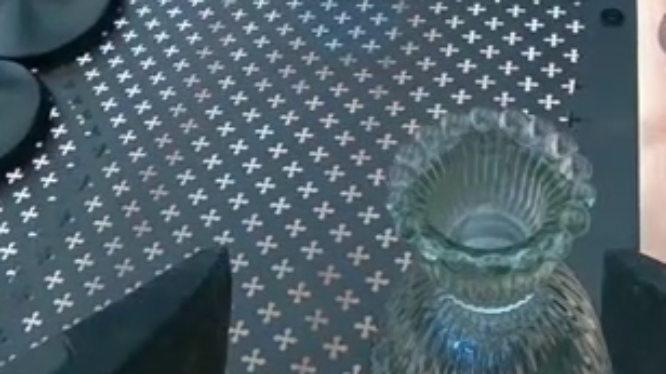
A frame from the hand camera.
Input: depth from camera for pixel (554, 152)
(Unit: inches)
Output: Close to 5.3 inches.
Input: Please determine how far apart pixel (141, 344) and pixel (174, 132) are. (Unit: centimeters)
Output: Somewhere around 21.1 centimeters.
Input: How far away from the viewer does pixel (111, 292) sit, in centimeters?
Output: Estimated at 23.8 centimeters.
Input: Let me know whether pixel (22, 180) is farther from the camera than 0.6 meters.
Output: No
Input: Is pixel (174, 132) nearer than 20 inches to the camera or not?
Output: Yes
